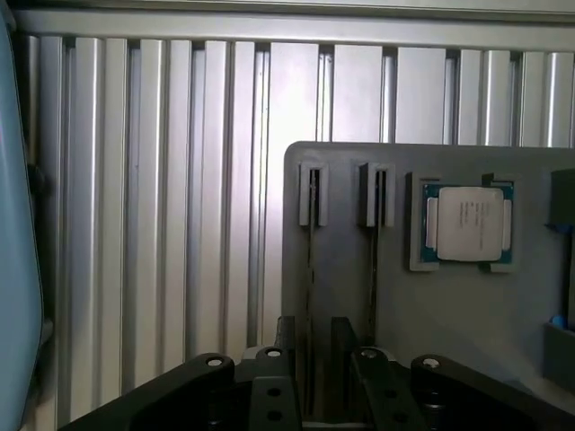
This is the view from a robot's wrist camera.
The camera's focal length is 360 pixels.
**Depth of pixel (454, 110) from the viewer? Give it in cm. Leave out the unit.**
22.3

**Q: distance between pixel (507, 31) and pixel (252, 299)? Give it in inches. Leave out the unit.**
9.2

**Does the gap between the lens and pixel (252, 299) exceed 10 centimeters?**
Yes

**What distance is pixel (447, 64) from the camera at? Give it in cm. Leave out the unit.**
22.4

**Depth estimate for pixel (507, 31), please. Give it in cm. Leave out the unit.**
22.1

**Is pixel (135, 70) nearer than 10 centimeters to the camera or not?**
No

